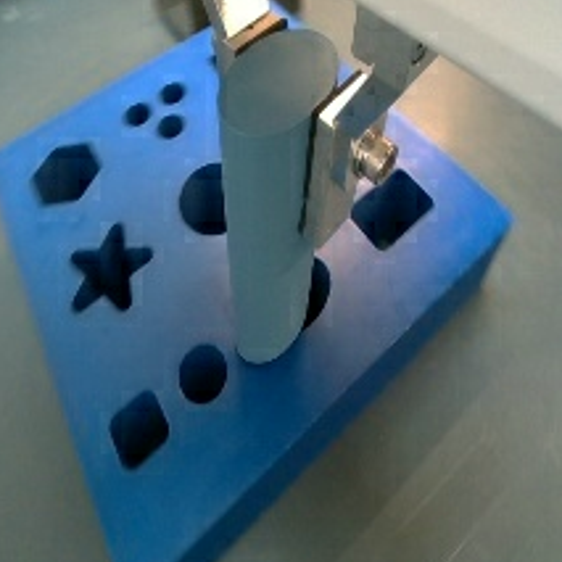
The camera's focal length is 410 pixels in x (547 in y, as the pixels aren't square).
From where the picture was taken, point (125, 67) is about 37.8cm away.
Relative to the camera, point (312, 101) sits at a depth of 11.4cm.
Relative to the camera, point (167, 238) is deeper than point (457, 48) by 15.4cm.
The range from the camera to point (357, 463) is 22.0cm.
